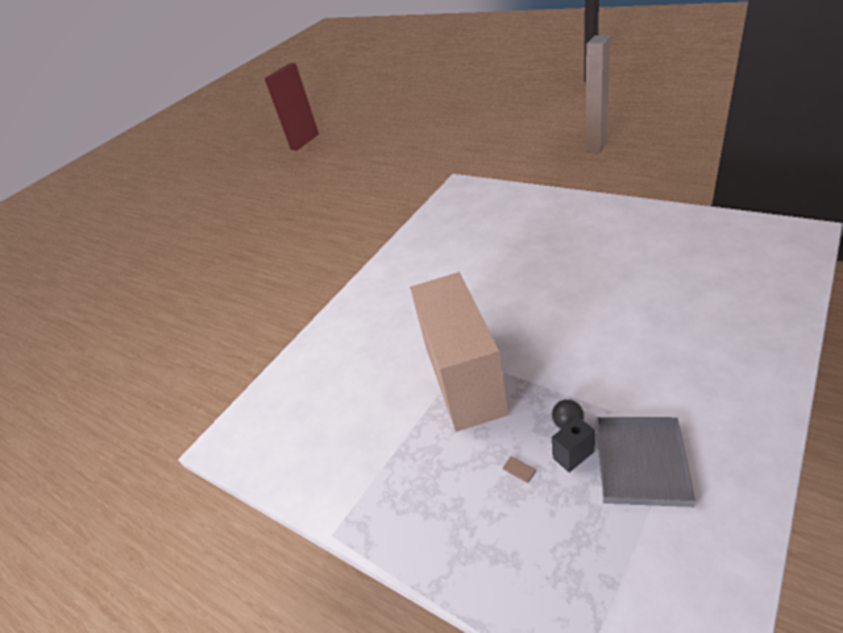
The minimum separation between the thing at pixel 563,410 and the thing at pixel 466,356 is 0.082 m.
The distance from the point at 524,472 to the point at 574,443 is 0.104 m.
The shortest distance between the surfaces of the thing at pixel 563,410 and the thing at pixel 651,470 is 0.021 m.
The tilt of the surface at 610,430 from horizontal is 1°.
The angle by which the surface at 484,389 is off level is 90°.
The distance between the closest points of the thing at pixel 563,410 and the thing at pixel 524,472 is 0.086 m.
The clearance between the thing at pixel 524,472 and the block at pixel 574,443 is 0.037 m.
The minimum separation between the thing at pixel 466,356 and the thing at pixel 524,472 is 0.088 m.
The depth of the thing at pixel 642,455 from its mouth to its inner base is 0.016 m.
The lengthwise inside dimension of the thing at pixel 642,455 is 0.152 m.
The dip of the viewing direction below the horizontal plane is 41°.
